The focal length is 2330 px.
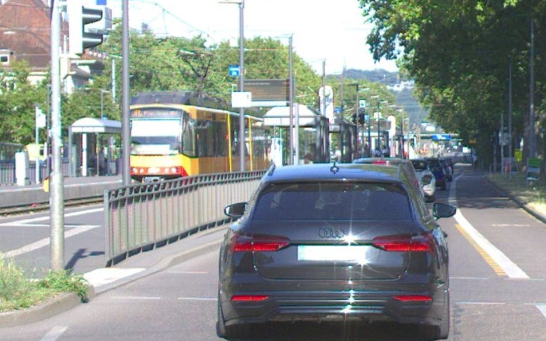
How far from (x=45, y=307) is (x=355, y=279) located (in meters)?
3.87

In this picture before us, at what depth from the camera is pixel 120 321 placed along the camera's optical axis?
20.7 metres

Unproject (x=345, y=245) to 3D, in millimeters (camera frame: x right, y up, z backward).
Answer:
(540, -560, -17527)

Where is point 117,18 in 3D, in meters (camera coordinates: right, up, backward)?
(-1.73, 1.69, -26.19)

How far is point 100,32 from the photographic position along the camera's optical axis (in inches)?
1033

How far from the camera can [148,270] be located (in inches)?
1110

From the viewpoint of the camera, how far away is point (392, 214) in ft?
58.1

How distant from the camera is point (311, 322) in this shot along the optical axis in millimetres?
17676

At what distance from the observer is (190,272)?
2881cm

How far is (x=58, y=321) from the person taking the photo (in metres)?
20.3

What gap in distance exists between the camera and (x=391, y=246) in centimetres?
1766

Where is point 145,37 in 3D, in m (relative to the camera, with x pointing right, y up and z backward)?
(-1.73, 1.80, -32.01)

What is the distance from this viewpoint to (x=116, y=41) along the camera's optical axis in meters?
26.4
